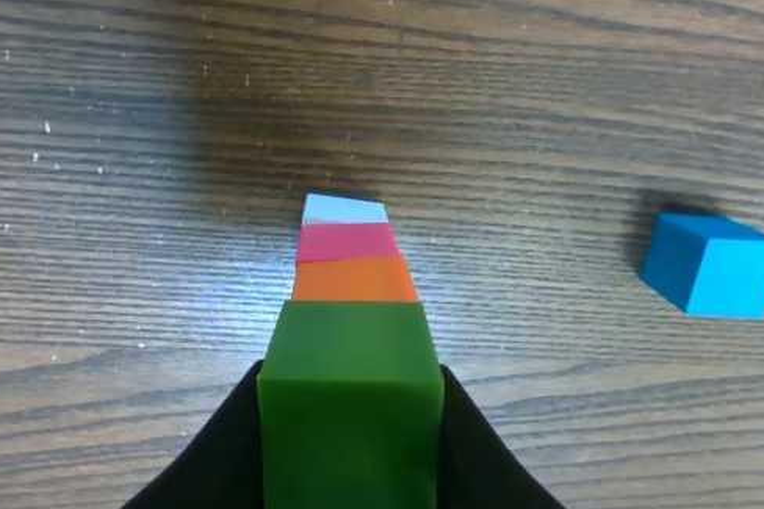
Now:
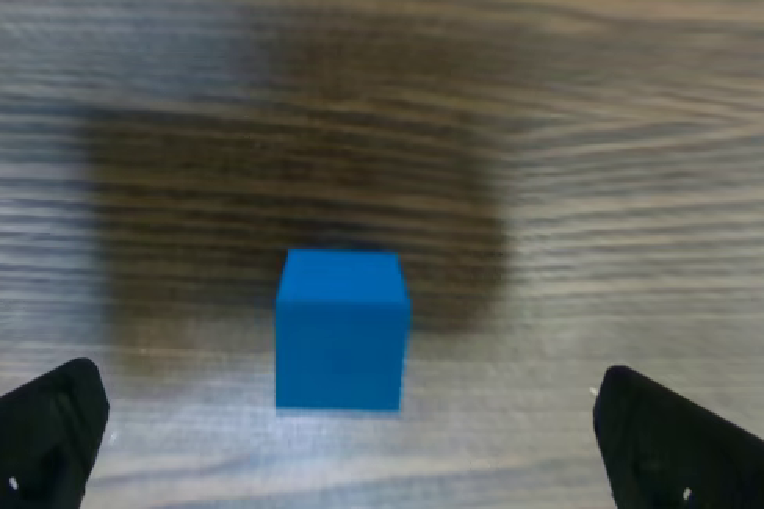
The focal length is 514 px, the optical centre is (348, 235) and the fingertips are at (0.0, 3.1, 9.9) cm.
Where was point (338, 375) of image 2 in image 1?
[736, 290]
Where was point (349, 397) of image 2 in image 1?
[738, 305]
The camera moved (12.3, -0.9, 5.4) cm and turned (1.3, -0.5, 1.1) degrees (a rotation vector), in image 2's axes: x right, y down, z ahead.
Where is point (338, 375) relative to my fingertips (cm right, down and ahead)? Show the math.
Same point in image 1: (736, 290)
Lens distortion: small
Without the rotation = (736, 290) rotated by (-1.3, 0.5, -1.1) degrees = (745, 295)
Parallax in x = 745 - 338 = 407 px
Pixels from centre = 745 - 348 = 397 px
Depth = (focal length × move right - pixels from centre × move ahead) / parallax = (514 × 12.3 - 397 × 5.4) / 407 = (6322.2 - 2143.8) / 407 = 4178.4 / 407 = 10.3 cm
Right of the camera = (x - centre x) × depth / focal length = (338 - 348) × 10.3 / 514 = -0.2 cm
Down from the camera = (y - centre y) × depth / focal length = (375 - 235) × 10.3 / 514 = 2.8 cm
Offset = (right, down, depth) - fingertips = (-0.2, 2.8, 10.3) - (0.0, 3.1, 9.9) = (-0.2, -0.3, 0.4) cm
Would the fingertips close on that exact spot? yes
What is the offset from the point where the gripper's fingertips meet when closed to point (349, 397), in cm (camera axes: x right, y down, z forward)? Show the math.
Same point in image 1: (738, 305)
Lens distortion: small
Without the rotation = (738, 305) rotated by (-1.3, 0.5, -1.1) degrees = (748, 310)
Parallax in x = 748 - 349 = 399 px
Pixels from centre = 748 - 348 = 400 px
Depth = (focal length × move right - pixels from centre × move ahead) / parallax = (514 × 12.3 - 400 × 5.4) / 399 = (6322.2 - 2160) / 399 = 4162.2 / 399 = 10.4 cm
Right of the camera = (x - centre x) × depth / focal length = (349 - 348) × 10.4 / 514 = 0.0 cm
Down from the camera = (y - centre y) × depth / focal length = (397 - 235) × 10.4 / 514 = 3.3 cm
Offset = (right, down, depth) - fingertips = (0.0, 3.3, 10.4) - (0.0, 3.1, 9.9) = (0.0, 0.2, 0.5) cm
Would the fingertips close on that exact spot? yes
